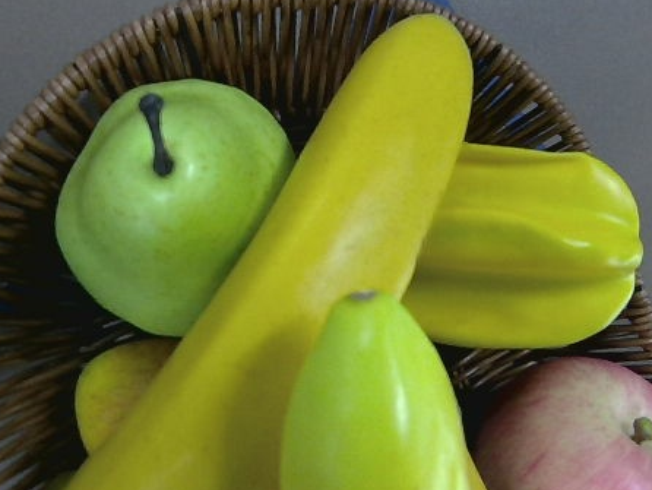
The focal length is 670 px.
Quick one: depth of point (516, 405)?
Approximately 23.6 centimeters
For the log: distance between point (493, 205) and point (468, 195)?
Approximately 0.8 centimeters
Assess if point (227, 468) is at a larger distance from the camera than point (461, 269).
No
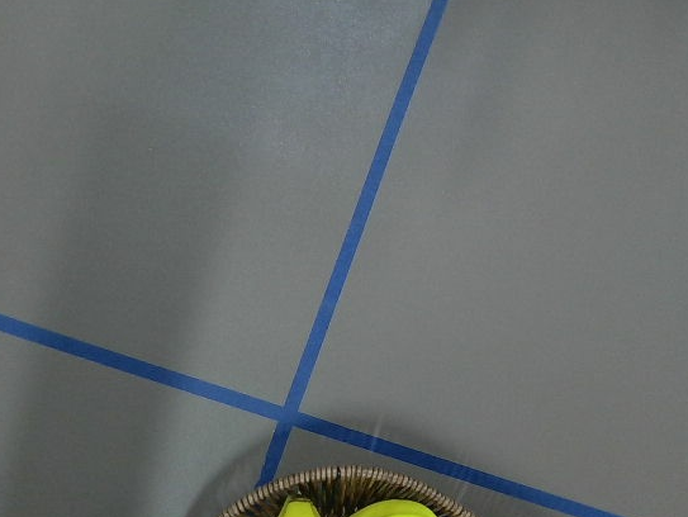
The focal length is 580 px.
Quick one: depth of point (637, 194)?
Approximately 42.1 centimeters
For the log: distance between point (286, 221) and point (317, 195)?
Approximately 2.6 centimeters
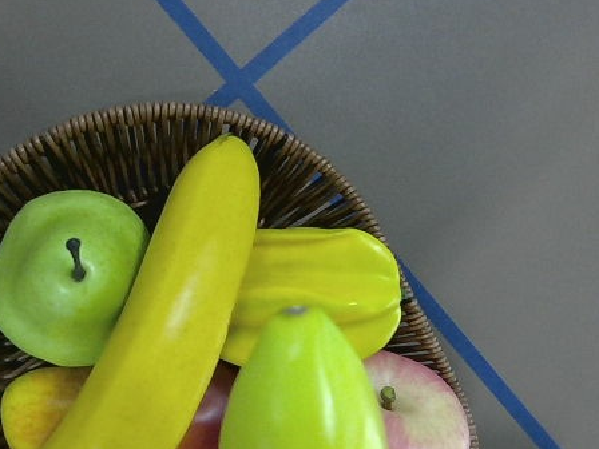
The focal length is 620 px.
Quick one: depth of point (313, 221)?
Approximately 31.2 centimeters
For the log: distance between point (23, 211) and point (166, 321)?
Approximately 8.5 centimeters
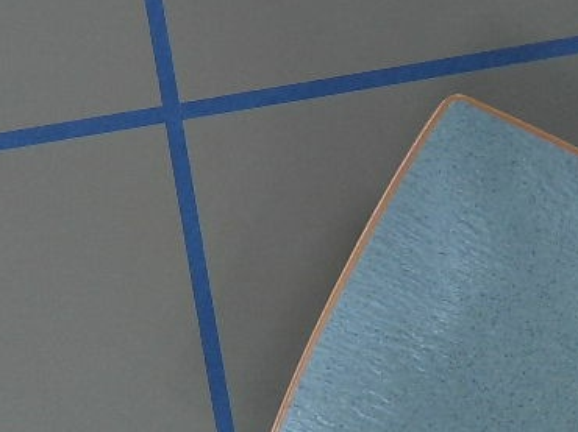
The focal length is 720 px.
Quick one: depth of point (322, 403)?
Approximately 36.5 centimeters
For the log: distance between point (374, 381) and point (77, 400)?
Approximately 17.5 centimeters
